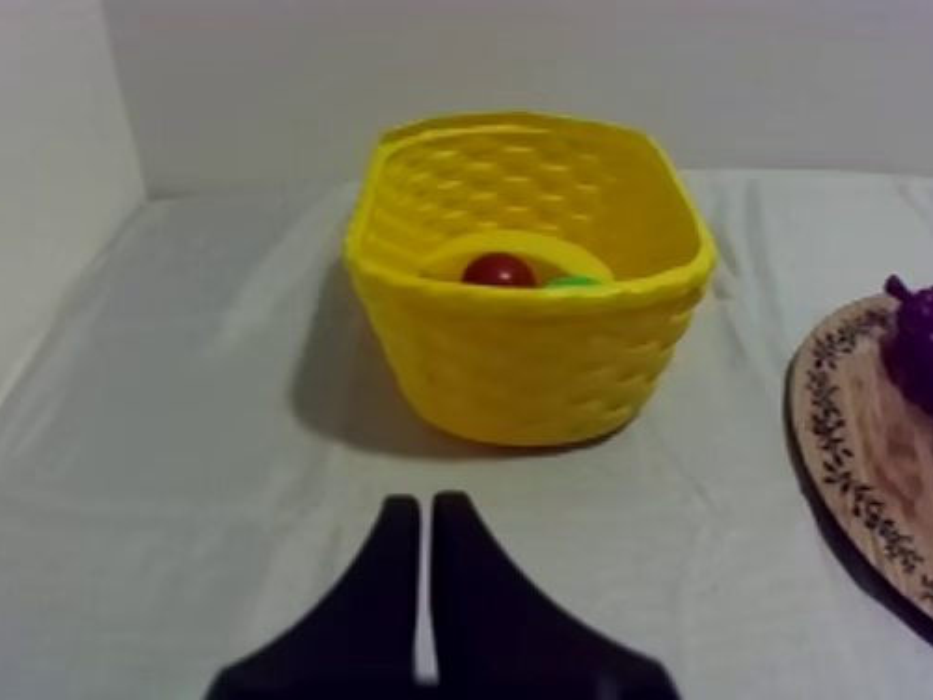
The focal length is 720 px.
Question: The yellow basket is how far from the camera in mm?
Answer: 345 mm

Question: The cloth is how far from the camera in mm?
Answer: 419 mm

Question: The small red fruit is how far from the camera in mm?
Answer: 464 mm

Question: Distance between the small red fruit at (x=496, y=263) and the cloth at (x=192, y=453) please
Answer in mm.
Answer: 226 mm

